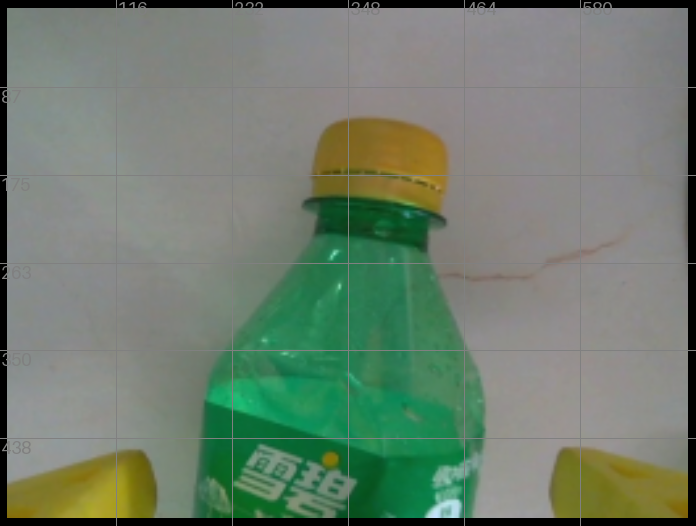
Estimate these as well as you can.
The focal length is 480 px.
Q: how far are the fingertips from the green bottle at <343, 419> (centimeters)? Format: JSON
{"answer_cm": 1.7}
